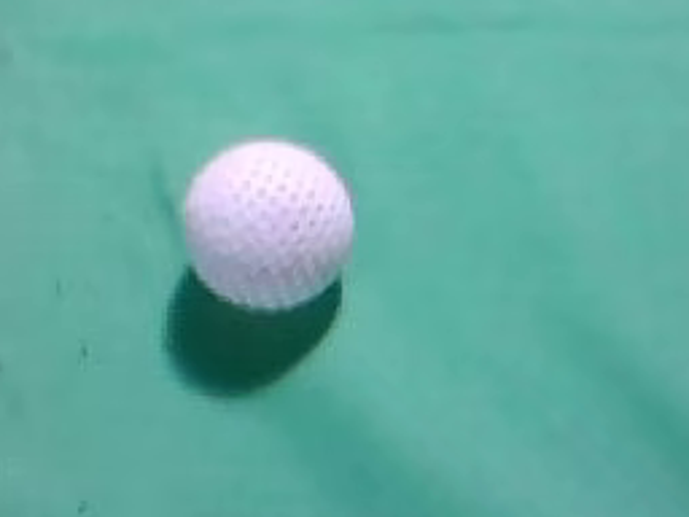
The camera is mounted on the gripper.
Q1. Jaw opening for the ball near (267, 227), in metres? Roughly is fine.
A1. 0.04 m

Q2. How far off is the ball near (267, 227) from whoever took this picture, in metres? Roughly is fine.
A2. 0.29 m

